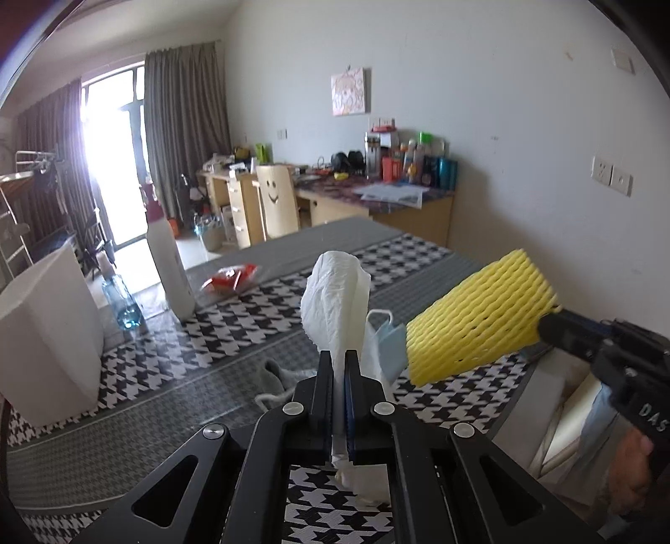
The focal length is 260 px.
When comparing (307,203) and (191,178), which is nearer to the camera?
(307,203)

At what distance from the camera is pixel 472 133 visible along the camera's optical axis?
0.825 metres

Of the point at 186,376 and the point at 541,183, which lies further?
the point at 541,183

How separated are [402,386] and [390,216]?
620mm

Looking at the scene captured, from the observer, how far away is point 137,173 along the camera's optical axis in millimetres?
2415

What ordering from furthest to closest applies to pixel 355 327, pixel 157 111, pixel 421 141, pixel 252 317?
pixel 157 111
pixel 421 141
pixel 252 317
pixel 355 327

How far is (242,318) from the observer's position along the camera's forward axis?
0.326 metres

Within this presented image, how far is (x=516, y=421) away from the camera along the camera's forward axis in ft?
0.593

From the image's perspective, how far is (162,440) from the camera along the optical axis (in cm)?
17.3

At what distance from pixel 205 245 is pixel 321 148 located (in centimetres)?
145.8

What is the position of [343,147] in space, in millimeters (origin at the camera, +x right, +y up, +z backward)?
(42, 907, -1450)

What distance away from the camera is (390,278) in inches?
15.73

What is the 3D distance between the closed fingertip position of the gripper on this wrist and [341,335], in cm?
1.3

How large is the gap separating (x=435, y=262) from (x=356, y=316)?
353mm

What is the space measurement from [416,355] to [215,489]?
0.478 ft

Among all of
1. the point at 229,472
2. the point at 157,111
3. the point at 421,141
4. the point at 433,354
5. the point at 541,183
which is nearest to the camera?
the point at 229,472

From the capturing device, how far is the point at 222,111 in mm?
2653

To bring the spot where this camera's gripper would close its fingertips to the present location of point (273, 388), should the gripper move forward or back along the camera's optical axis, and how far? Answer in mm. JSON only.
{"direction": "forward", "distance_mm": 45}

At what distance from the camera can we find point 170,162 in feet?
8.394

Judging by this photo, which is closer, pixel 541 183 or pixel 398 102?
pixel 541 183

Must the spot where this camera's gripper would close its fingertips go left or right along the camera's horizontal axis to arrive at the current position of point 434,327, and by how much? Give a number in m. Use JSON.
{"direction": "right", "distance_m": 0.068}

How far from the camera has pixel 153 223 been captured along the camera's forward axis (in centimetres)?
25.7

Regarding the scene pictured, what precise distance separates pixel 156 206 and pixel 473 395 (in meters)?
0.423

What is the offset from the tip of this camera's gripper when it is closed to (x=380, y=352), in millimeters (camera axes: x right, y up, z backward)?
(34, -13, -66)

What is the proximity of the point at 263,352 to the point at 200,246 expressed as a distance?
2.585m

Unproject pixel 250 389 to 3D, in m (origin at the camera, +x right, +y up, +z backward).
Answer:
(-0.086, -0.097, -0.234)

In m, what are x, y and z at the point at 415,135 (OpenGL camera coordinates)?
(0.379, 0.758, -1.044)
